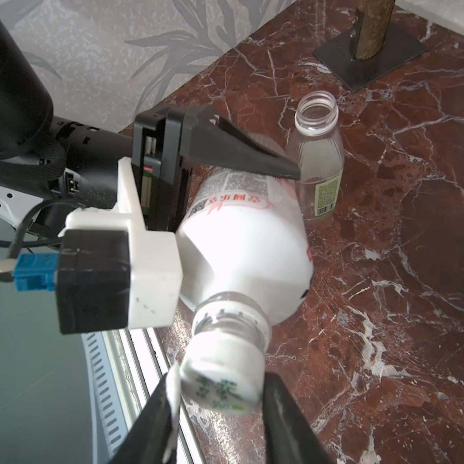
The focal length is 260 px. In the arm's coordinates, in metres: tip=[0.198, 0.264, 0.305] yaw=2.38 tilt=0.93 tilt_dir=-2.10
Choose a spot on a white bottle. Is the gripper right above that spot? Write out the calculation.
White bottle: pixel (241, 239)
Going straight down, the gripper lands at: (220, 382)
Offset right in the picture ≈ 0.010 m
Offset up in the picture ≈ 0.052 m
Picture right, in the arm's axes = (cos(yaw), sin(yaw)) = (cos(2.38), sin(2.38)) = (-0.724, 0.690)
Picture up, in the arm's axes = (-sin(yaw), cos(yaw)) = (-0.690, -0.724)
Move = offset right × picture right + offset up × picture up = 0.010 × (-0.724, 0.690) + 0.052 × (-0.690, -0.724) = (-0.043, -0.031) m
Target = tip + move = (0.198, 0.264) + (-0.043, -0.031) = (0.155, 0.233) m
Length of the move = √((-0.043)² + (-0.031)²) = 0.053 m
Lined up (within 0.02 m)? 0.053 ≥ 0.02, so no
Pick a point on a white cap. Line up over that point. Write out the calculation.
White cap: pixel (223, 366)
Going straight down, the gripper lands at: (220, 382)
Offset right in the picture ≈ 0.007 m
Offset up in the picture ≈ 0.005 m
Picture right, in the arm's axes = (cos(yaw), sin(yaw)) = (cos(2.38), sin(2.38)) = (-0.724, 0.690)
Picture up, in the arm's axes = (-sin(yaw), cos(yaw)) = (-0.690, -0.724)
Move = offset right × picture right + offset up × picture up = 0.007 × (-0.724, 0.690) + 0.005 × (-0.690, -0.724) = (-0.009, 0.001) m
Target = tip + move = (0.198, 0.264) + (-0.009, 0.001) = (0.189, 0.265) m
Length of the move = √((-0.009)² + 0.001²) = 0.009 m
Lined up to begin with (within 0.02 m)? 0.009 < 0.02, so yes
